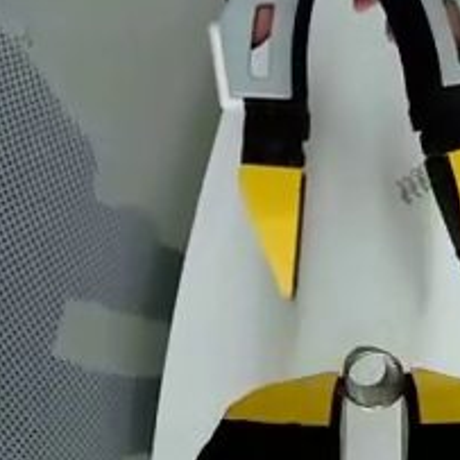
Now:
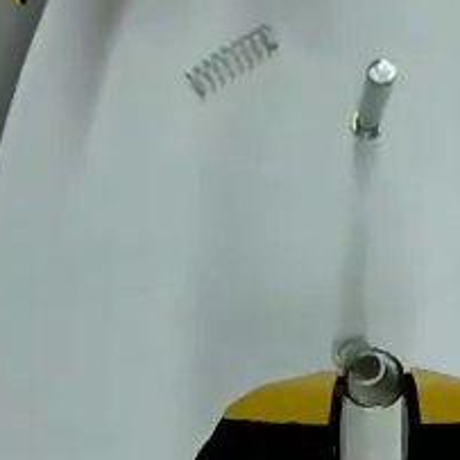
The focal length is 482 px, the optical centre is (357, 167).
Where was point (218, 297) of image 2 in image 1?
hidden
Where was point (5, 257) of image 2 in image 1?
[203, 343]
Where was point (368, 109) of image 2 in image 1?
out of view
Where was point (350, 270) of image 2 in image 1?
out of view
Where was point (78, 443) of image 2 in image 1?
out of view
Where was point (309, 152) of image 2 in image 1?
out of view
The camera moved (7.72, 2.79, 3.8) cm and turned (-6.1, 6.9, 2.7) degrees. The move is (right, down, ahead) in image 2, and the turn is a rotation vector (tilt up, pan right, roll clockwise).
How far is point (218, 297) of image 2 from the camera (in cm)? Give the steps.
Same point in image 1: hidden, so can't triangulate
Estimated depth ≈ 21.1 cm
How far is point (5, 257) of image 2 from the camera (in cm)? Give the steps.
Same point in image 1: (203, 343)
Lens distortion: too large to triangulate
Estimated depth ≈ 20.3 cm
